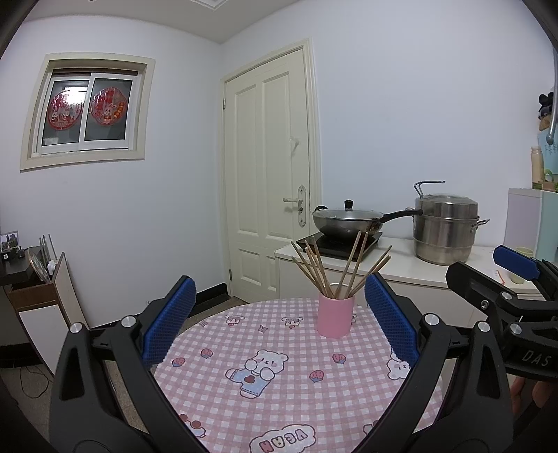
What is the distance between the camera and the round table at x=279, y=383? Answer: It's 0.30 metres away.
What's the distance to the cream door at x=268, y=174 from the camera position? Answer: That's 1.48 metres.
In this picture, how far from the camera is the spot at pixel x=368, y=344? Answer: Close to 0.38 metres.
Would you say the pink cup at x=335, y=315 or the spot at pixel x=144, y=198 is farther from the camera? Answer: The spot at pixel x=144, y=198 is deeper.
